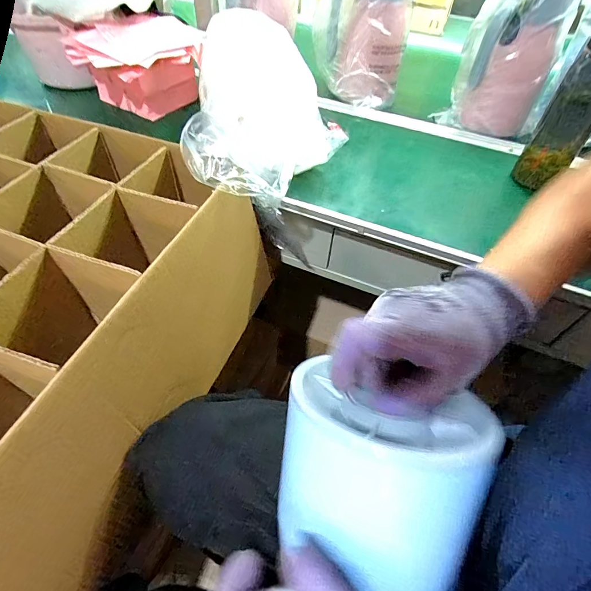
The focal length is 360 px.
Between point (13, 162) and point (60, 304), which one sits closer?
point (60, 304)

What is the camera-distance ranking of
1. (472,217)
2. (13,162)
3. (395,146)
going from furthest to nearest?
(395,146)
(472,217)
(13,162)

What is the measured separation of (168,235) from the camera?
1.582 feet

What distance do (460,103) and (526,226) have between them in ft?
1.84

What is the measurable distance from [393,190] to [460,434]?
1.554 ft

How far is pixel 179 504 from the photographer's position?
350mm

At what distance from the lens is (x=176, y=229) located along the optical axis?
46.8 centimetres

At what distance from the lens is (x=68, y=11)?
661 mm

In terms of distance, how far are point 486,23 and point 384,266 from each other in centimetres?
48.3

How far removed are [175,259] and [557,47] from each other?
2.673ft

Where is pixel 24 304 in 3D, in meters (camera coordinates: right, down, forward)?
(-0.277, 0.009, 0.372)

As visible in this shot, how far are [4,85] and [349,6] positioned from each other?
1237 mm

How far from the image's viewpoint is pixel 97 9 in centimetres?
64.8

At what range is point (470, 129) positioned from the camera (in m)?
0.78

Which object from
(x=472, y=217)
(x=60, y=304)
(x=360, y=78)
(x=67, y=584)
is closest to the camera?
(x=67, y=584)

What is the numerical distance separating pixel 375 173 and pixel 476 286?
0.42 metres

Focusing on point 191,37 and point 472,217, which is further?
point 191,37

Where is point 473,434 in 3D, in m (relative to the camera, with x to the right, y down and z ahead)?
(0.114, 0.089, 0.235)

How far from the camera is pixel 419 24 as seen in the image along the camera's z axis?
1.35m

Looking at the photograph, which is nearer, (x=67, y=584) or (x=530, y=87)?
(x=67, y=584)

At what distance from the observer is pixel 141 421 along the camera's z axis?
39.8 cm

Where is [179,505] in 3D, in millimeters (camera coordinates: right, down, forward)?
(-110, 201, 350)

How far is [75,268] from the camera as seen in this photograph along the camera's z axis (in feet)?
1.30
